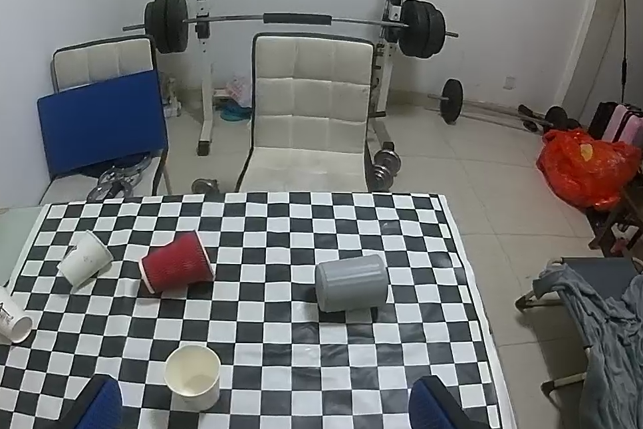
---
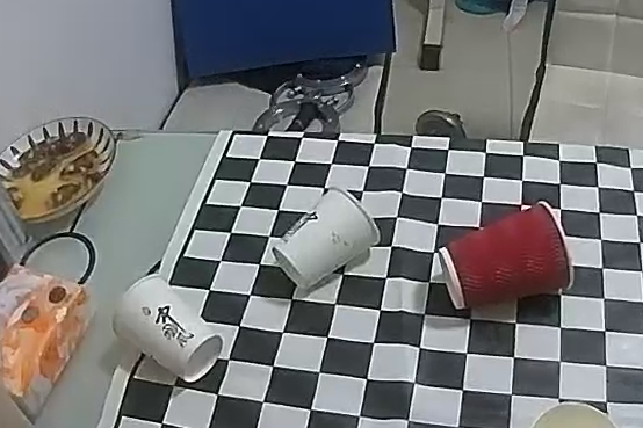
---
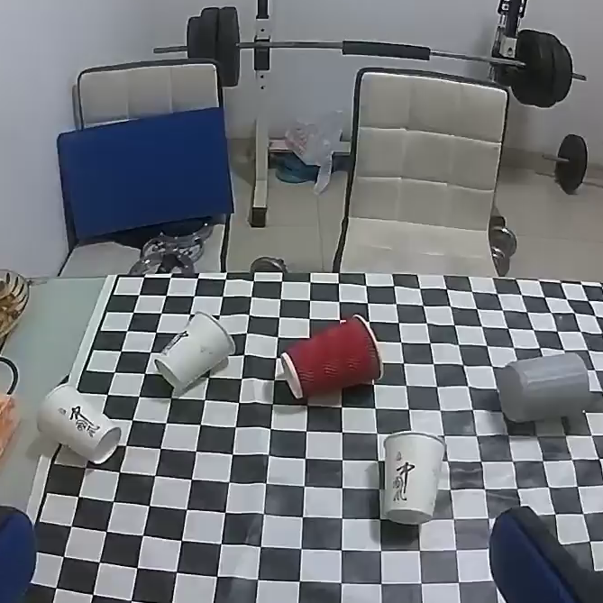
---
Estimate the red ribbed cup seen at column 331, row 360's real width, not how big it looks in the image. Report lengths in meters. around 0.081 m
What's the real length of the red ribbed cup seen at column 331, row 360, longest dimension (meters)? around 0.124 m
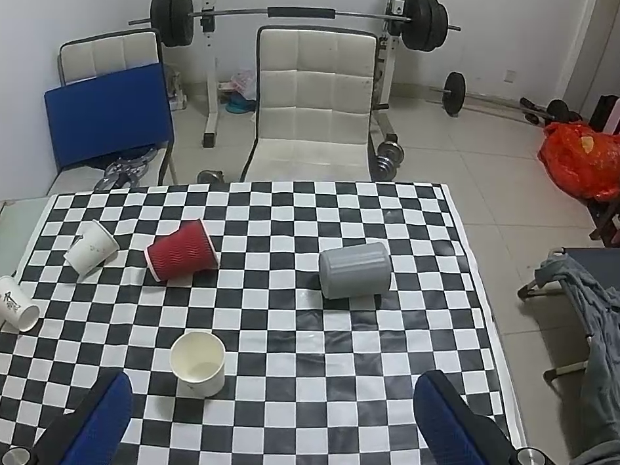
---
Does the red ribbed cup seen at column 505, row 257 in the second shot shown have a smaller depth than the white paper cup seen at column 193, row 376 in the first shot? no
